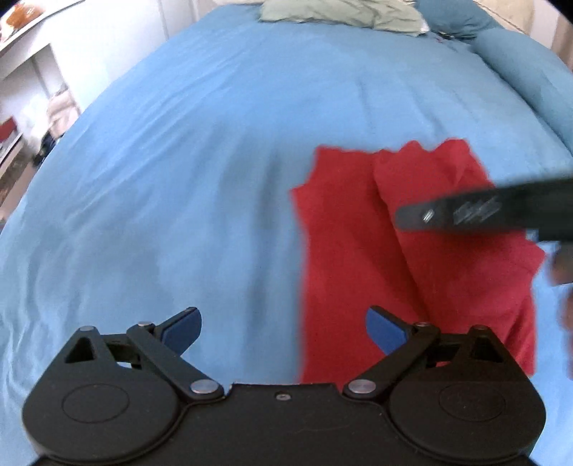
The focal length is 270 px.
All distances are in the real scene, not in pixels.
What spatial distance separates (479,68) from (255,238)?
91.2 cm

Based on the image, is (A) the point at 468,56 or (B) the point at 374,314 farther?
(A) the point at 468,56

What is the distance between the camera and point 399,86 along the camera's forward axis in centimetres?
40.4

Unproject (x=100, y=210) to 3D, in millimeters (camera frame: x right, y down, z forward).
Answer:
(-218, -45, 253)

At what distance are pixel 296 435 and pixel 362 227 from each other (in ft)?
0.67

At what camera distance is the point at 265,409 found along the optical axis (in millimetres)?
54

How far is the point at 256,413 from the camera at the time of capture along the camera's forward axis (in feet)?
0.17

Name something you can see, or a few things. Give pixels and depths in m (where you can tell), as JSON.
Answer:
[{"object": "blue bedspread", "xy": [200, 168], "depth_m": 0.283}, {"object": "blurred dark bar", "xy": [476, 212]}, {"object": "teal pillow", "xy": [529, 68]}, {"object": "small red garment", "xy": [361, 250], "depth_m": 0.219}]

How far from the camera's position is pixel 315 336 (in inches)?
7.43

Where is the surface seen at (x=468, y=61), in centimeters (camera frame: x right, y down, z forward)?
(60.2, -62.2, 55.6)

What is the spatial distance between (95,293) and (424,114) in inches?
19.95

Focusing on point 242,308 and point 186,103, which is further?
point 186,103

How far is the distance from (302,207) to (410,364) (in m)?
0.19

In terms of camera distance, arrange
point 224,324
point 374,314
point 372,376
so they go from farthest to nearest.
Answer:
point 224,324 → point 374,314 → point 372,376

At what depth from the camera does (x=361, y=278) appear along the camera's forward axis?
8.15 inches

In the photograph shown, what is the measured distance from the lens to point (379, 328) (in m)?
0.12

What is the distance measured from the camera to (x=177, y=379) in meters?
0.06

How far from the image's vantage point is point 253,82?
39.4 centimetres
